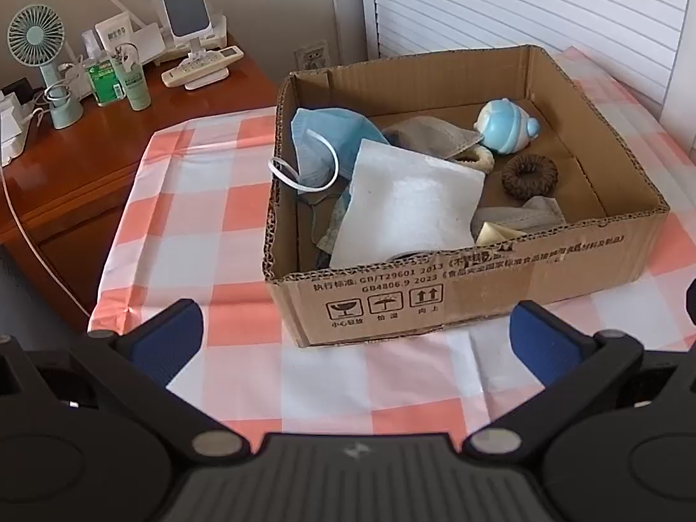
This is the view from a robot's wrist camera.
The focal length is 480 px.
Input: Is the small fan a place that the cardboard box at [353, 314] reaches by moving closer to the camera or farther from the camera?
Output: farther
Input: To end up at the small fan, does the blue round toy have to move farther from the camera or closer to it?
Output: farther
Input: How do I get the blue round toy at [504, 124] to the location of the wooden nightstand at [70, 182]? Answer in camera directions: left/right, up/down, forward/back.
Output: 521 millimeters left, then 42 millimeters down, then 190 millimeters forward
